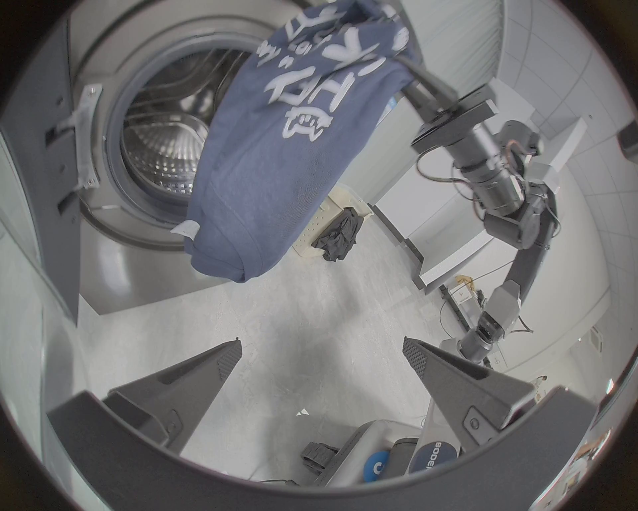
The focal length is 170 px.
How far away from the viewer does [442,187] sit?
1.86 metres

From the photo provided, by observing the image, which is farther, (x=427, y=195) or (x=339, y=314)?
(x=427, y=195)

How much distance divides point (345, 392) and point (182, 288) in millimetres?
671

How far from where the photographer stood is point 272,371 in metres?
0.47

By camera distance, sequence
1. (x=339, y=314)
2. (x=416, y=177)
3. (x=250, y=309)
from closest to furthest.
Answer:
1. (x=250, y=309)
2. (x=339, y=314)
3. (x=416, y=177)

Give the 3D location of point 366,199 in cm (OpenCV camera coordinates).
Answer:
(63.7, -74.2, 217.9)

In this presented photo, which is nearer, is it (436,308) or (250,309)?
(250,309)

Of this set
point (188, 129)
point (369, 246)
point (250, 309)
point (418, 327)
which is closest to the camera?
point (188, 129)

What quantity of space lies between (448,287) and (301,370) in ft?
7.29

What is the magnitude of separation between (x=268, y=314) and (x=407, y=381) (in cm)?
86.7

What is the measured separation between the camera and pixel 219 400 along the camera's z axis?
13.18 inches

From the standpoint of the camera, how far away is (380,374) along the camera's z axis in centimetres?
70.4

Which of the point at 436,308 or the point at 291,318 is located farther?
the point at 436,308

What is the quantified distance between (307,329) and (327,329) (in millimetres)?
100

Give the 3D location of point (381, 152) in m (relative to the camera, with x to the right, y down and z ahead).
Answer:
(0.591, -0.968, 1.415)

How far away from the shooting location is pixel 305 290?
77.5cm

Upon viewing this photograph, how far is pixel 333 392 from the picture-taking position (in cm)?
53.4

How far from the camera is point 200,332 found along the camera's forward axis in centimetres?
42.0

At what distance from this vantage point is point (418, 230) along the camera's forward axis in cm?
228.1

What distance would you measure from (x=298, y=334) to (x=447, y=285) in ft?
7.23

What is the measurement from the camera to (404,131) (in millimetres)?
1263

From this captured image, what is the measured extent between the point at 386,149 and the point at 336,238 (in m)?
1.27

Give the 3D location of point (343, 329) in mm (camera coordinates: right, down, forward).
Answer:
(117, 345, 760)
